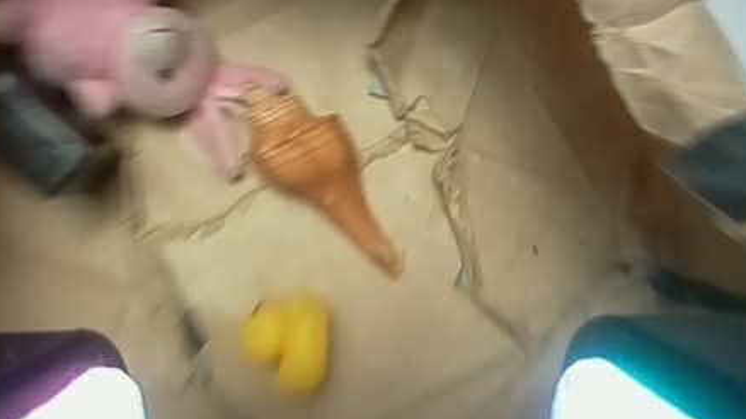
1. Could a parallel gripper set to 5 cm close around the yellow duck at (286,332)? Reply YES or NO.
YES
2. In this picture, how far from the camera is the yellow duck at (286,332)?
about 18.6 cm
